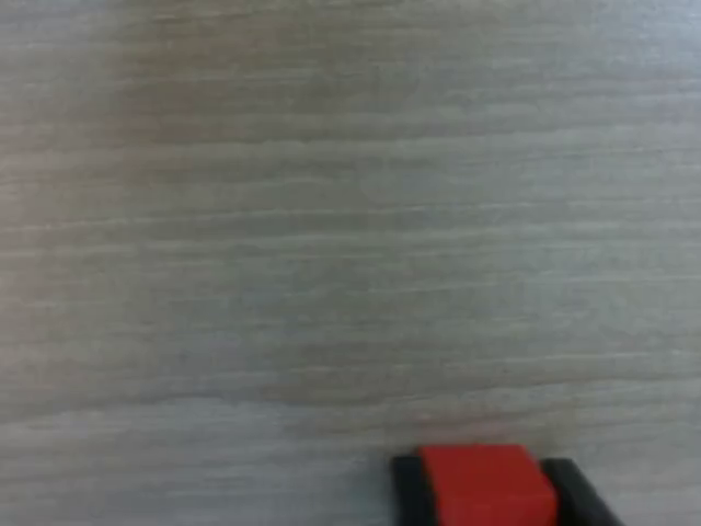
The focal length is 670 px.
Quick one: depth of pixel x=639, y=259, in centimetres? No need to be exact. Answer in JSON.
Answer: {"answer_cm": 16}
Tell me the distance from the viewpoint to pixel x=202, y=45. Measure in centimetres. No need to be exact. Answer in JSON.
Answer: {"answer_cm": 15}
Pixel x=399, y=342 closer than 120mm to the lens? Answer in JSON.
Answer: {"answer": false}
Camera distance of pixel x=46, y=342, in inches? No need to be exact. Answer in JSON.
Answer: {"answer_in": 6}
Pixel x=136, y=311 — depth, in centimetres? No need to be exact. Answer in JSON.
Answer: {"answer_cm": 16}
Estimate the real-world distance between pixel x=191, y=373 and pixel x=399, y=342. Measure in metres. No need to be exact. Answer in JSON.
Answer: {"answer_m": 0.05}
